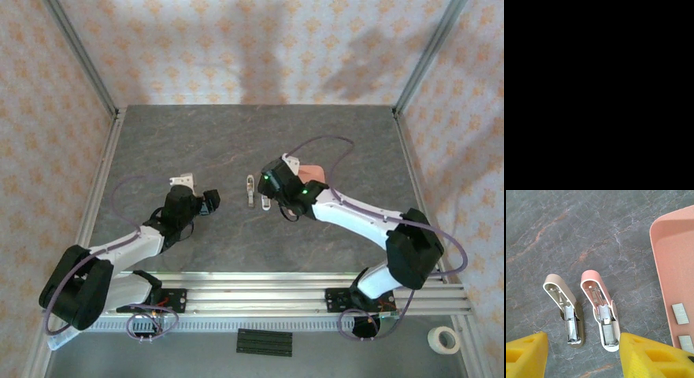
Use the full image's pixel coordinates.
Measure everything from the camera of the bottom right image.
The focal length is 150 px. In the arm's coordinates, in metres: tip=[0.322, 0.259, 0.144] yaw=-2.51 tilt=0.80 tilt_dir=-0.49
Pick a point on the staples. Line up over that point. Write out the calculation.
Staples: at (680, 313)
Where the gripper would land: (621, 330)
Gap right in the picture ≈ 0.071 m
Gap up in the picture ≈ 0.020 m
Picture right, in the arm's axes = (cos(yaw), sin(yaw)) = (cos(-2.51), sin(-2.51)) = (-0.807, -0.590)
Picture up, in the arm's axes = (-sin(yaw), cos(yaw)) = (0.590, -0.807)
Move = gap right · picture right + gap up · picture up = 0.071 · (-0.807, -0.590) + 0.020 · (0.590, -0.807) = (-0.045, -0.058) m
Goal = tip + move = (0.322, 0.259) + (-0.045, -0.058) = (0.277, 0.201) m
Distance to move = √((-0.045)² + (-0.058)²) = 0.073 m
Lined up before the move (within 0.02 m)? 0.073 ≥ 0.02, so no
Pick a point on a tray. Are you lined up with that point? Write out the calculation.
Tray: at (679, 248)
Where the gripper would land: (621, 330)
Gap right in the picture ≈ 0.081 m
Gap up in the picture ≈ 0.104 m
Picture right, in the arm's axes = (cos(yaw), sin(yaw)) = (cos(-2.51), sin(-2.51)) = (-0.807, -0.590)
Picture up, in the arm's axes = (-sin(yaw), cos(yaw)) = (0.590, -0.807)
Move = gap right · picture right + gap up · picture up = 0.081 · (-0.807, -0.590) + 0.104 · (0.590, -0.807) = (-0.004, -0.132) m
Goal = tip + move = (0.322, 0.259) + (-0.004, -0.132) = (0.318, 0.127) m
Distance to move = √((-0.004)² + (-0.132)²) = 0.132 m
Lined up (within 0.02 m)? 0.132 ≥ 0.02, so no
